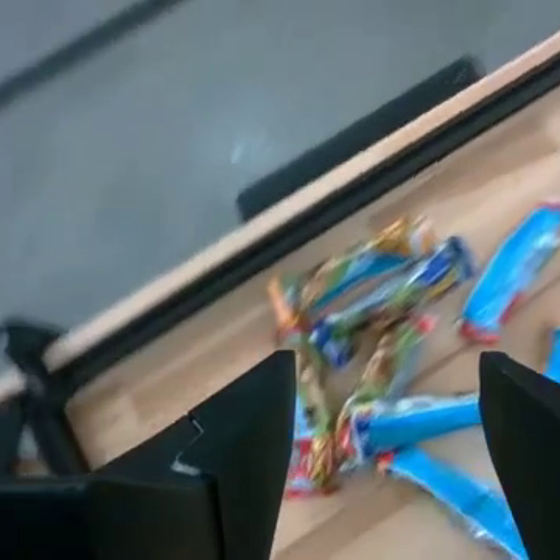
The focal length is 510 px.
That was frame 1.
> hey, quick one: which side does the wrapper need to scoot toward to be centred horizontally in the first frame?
left
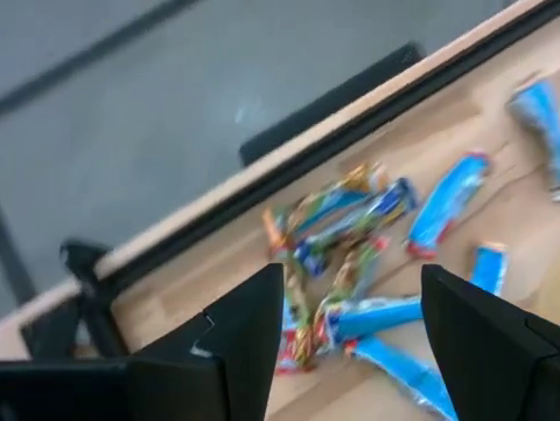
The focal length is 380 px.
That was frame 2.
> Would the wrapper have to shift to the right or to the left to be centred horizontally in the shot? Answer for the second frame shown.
left
